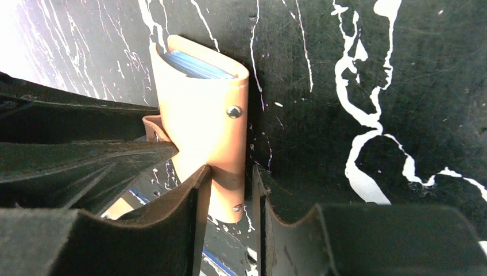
measured fingertip distance to the wallet - 3.6 centimeters
